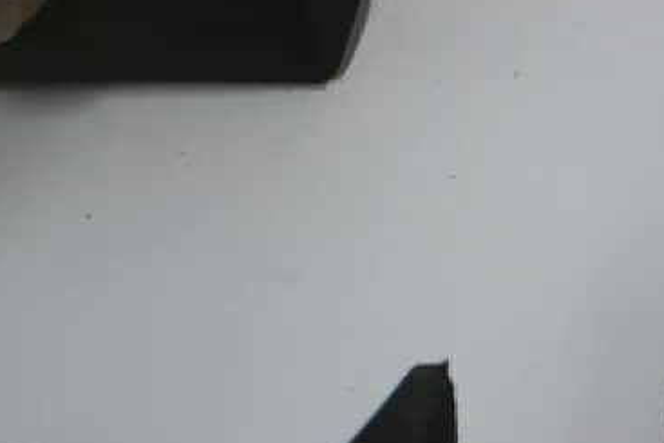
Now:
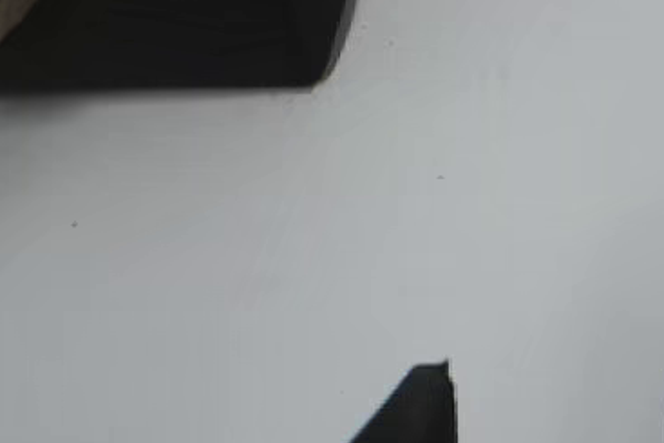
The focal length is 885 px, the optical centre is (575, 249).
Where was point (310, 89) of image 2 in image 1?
[323, 86]
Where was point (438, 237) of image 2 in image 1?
[447, 236]
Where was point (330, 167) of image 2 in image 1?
[340, 164]
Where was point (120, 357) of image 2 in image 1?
[128, 349]
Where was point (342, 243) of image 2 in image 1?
[351, 240]
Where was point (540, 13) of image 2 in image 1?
[553, 15]
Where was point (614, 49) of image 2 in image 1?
[626, 52]
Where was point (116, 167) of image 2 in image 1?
[128, 160]
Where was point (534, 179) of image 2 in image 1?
[544, 181]
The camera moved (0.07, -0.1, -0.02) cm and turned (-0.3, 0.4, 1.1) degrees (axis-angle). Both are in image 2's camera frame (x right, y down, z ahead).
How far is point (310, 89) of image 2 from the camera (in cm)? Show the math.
Same point in image 1: (323, 86)
Lens distortion: small
Without the rotation = (323, 86) rotated by (0.3, -0.4, -1.1) degrees = (313, 86)
Shift in x = 313 − 310 = 3 px, too small to triangulate
Depth by eye ≈ 40.3 cm
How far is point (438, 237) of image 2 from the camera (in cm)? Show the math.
Same point in image 1: (447, 236)
Lens distortion: small
Without the rotation = (447, 236) rotated by (0.3, -0.4, -1.1) degrees = (440, 234)
Shift in y = 234 − 237 = -3 px, too small to triangulate
Depth by eye ≈ 36.6 cm
